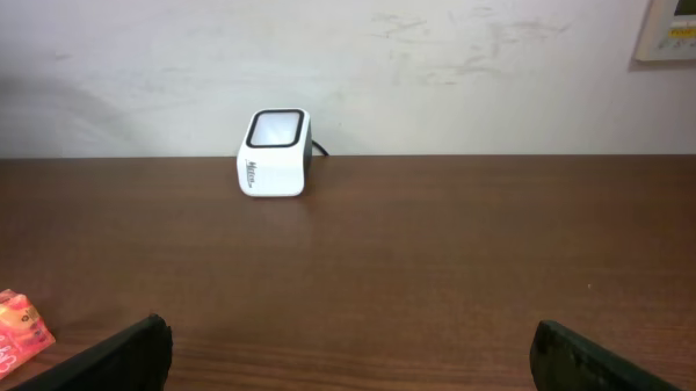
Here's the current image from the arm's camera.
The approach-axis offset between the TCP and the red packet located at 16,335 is fourteen centimetres.
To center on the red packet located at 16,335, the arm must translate left.
